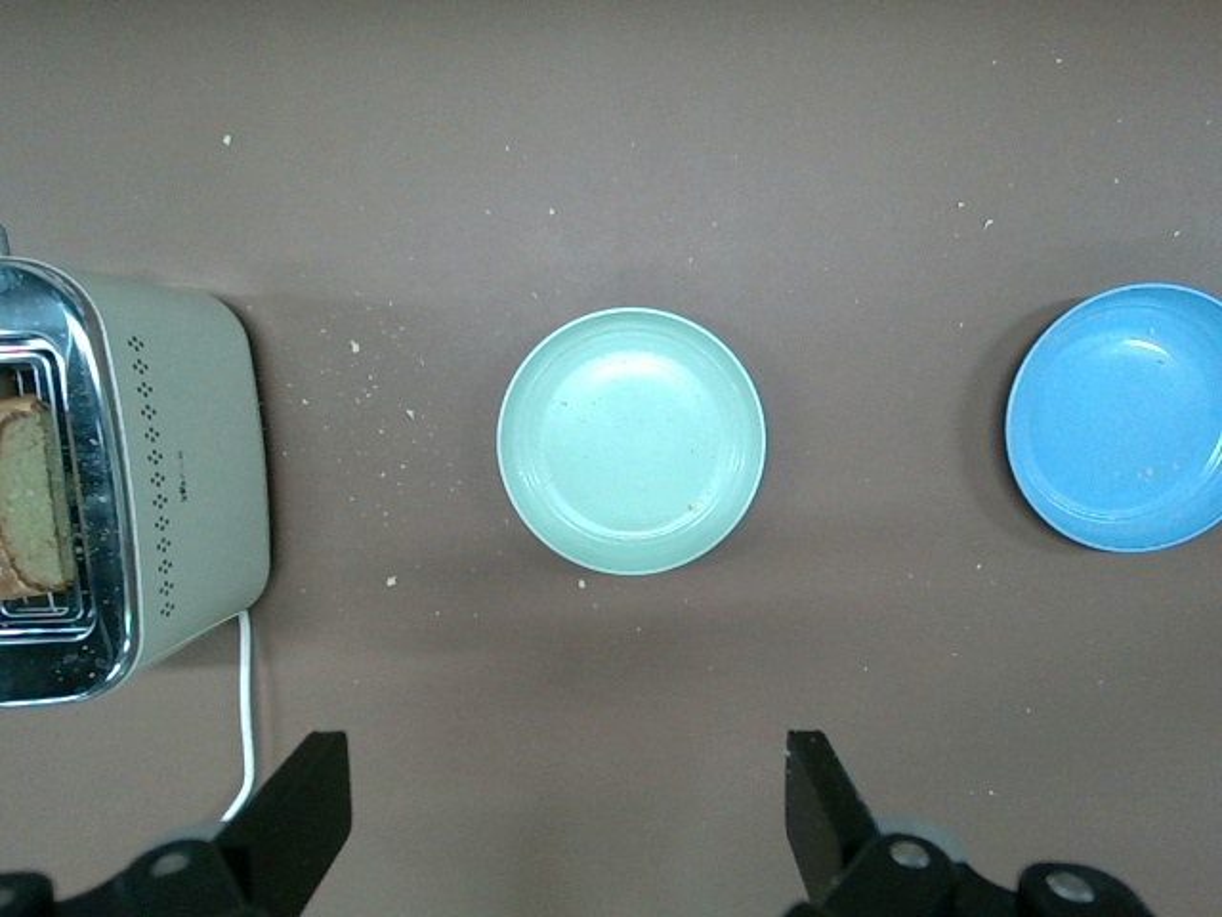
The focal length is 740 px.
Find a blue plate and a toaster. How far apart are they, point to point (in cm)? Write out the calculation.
Blue plate: pixel (1114, 419), depth ≈ 55.7 cm
Toaster: pixel (142, 371), depth ≈ 42.5 cm
Offset across the image ≈ 65.3 cm
Depth offset = 55.7 − 42.5 = 13.2 cm
Total distance = √(offset across the image² + depth offset²) = √(65.3² + 13.2²) = 66.6 cm
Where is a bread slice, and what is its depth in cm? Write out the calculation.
Pixel: (35, 533)
Opposite edges: (38, 400), (38, 593)
Size in pixels = 593 − 400 = 193 px
Real size ≈ 10.2 cm
Depth = focal length × real size / size in pixels = 740 × 10.2 / 193 = 39.1 cm
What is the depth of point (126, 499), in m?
0.41
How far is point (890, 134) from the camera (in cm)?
54.1
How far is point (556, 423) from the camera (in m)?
0.57
